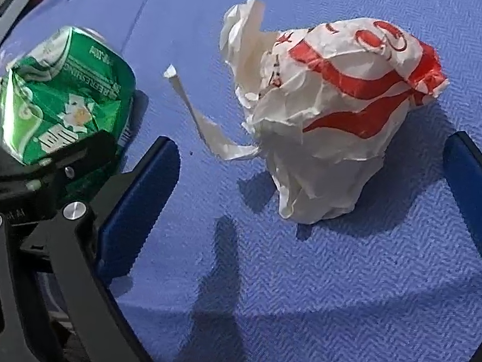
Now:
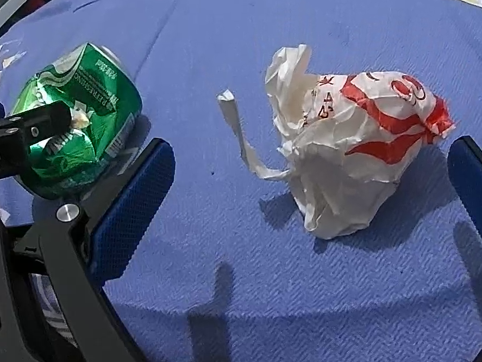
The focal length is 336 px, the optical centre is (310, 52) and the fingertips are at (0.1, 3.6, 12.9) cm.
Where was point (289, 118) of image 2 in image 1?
[248, 88]
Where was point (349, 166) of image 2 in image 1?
[312, 145]
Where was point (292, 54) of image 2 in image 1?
[243, 12]
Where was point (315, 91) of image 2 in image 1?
[271, 52]
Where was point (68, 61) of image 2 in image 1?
[53, 50]
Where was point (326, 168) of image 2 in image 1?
[288, 147]
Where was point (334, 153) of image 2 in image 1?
[290, 130]
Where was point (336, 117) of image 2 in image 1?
[285, 86]
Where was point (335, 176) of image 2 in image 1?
[301, 155]
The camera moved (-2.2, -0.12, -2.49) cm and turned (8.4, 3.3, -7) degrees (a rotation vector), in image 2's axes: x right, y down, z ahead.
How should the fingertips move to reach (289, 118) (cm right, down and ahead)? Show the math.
In image 1: (248, 88)
Lens distortion: small
With the camera's turn undone = (248, 88) rotated by (-8.4, -3.3, 7) degrees = (219, 130)
Parallax in x = 219 − 289 = -70 px
Pixels from centre = 219 − 310 = -91 px
Depth = (focal length × move right − pixels from centre × move ahead) / parallax = (336 × (-2.2) − (-91) × (-2.49)) / (-70) = (-739.2 − 226.59) / (-70) = -965.79 / (-70) = 13.8 cm
Right of the camera = (x − centre x) × depth / focal length = (289 − 310) × 13.8 / 336 = -0.9 cm
Down from the camera = (y − centre y) × depth / focal length = (118 − 52) × 13.8 / 336 = 2.7 cm
Offset = (right, down, depth) − fingertips = (-0.9, 2.7, 13.8) − (0.1, 3.6, 12.9) = (-1.0, -0.9, 0.9) cm
Would closing now pinch that exact spot? maybe
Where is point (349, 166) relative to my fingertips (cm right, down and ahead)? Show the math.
In image 1: (312, 145)
Lens distortion: small
With the camera's turn undone = (312, 145) rotated by (-8.4, -3.3, 7) degrees = (277, 199)
Parallax in x = 277 − 349 = -72 px
Pixels from centre = 277 − 310 = -33 px
Depth = (focal length × move right − pixels from centre × move ahead) / parallax = (336 × (-2.2) − (-33) × (-2.49)) / (-72) = (-739.2 − 82.17) / (-72) = -821.37 / (-72) = 11.4 cm
Right of the camera ≈ 1.4 cm
Down from the camera ≈ 4.1 cm
Offset = (right, down, depth) − fingertips = (1.4, 4.1, 11.4) − (0.1, 3.6, 12.9) = (1.3, 0.5, -1.5) cm
Would closing now pinch that exact spot? yes
